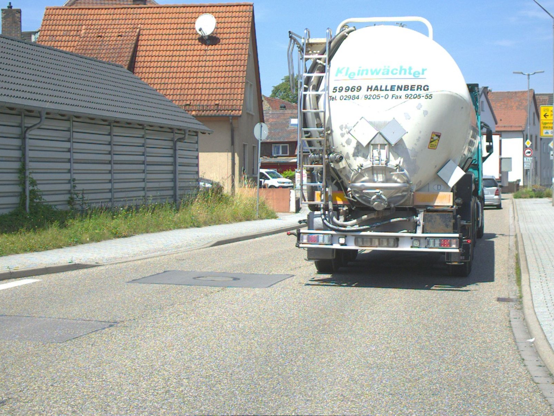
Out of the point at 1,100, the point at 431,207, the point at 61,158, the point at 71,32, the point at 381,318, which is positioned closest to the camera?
the point at 381,318

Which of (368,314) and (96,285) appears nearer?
(368,314)

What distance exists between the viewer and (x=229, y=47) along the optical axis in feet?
168

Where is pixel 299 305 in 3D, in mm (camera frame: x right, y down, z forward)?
(283, 1218, 14964)

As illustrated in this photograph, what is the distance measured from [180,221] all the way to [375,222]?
1561 centimetres

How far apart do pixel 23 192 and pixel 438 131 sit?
11863mm

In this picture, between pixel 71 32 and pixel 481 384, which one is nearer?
pixel 481 384

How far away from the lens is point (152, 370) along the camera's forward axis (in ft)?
31.6

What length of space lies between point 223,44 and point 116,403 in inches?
1730

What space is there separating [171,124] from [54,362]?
24.0 m

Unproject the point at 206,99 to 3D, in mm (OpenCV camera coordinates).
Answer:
(-2925, -4483, 49275)

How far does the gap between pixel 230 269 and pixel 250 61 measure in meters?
31.3

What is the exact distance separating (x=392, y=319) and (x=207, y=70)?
3757 cm

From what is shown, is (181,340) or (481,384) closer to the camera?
(481,384)

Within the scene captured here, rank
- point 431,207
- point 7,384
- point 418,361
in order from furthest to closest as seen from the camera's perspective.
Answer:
point 431,207 > point 418,361 > point 7,384

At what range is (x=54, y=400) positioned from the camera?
27.1ft

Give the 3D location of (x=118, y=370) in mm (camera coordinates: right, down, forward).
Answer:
(-1283, 1306, 9596)

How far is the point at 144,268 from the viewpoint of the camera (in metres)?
19.9

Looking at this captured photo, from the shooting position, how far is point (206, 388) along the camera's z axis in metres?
8.98

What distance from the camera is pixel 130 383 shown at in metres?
9.04

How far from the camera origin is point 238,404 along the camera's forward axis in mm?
8371

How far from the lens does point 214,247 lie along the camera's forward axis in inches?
1008

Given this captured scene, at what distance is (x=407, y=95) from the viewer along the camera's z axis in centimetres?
1632
